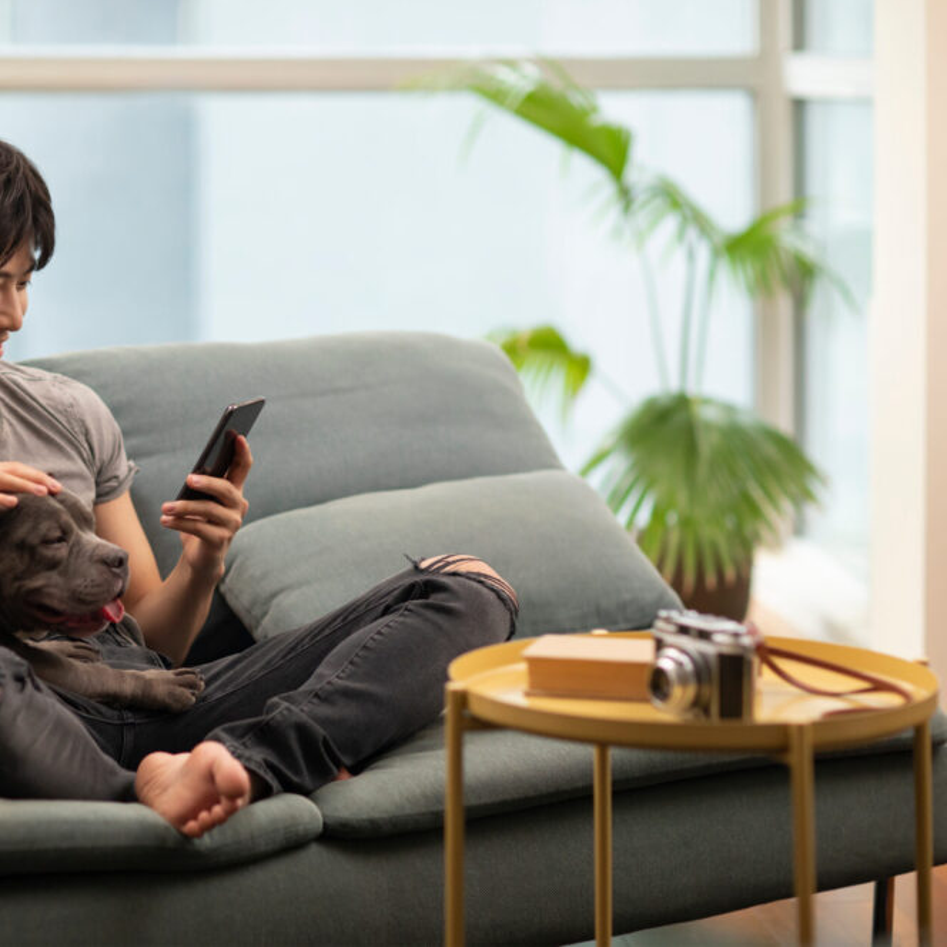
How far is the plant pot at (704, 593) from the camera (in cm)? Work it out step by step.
Endpoints: (671, 587), (751, 587)
Actual size ≈ 12.3 cm
Size in pixels = 751 - 671 = 80 px
Focal length ≈ 3560 px
Depth = focal length · actual size / size in pixels = 3560 · 12.3 / 80 = 547.4 cm
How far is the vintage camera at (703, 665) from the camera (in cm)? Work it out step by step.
Endpoints: (703, 613), (703, 719)
Actual size ≈ 9.4 cm
Size in pixels = 719 - 613 = 106 px
Depth = focal length · actual size / size in pixels = 3560 · 9.4 / 106 = 315.7 cm
